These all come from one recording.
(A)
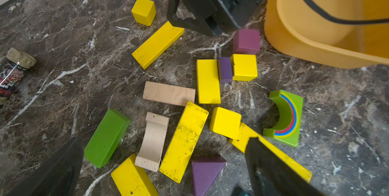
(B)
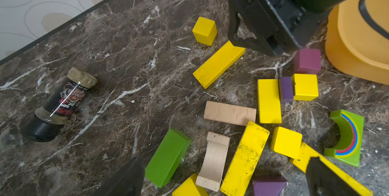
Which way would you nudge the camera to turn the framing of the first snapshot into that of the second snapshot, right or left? left
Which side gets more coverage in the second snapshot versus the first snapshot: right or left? left
